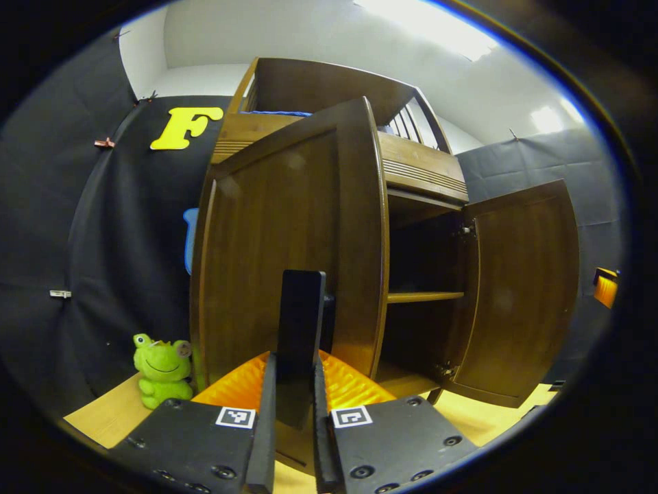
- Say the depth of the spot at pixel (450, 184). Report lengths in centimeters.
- approximately 45.2 cm
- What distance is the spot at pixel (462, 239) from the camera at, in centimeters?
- approximately 46.8 cm
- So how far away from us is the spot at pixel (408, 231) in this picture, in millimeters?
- approximately 698 mm
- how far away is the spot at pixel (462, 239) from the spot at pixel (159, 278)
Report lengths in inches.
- approximately 38.0 in
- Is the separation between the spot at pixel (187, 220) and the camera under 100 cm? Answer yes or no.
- yes
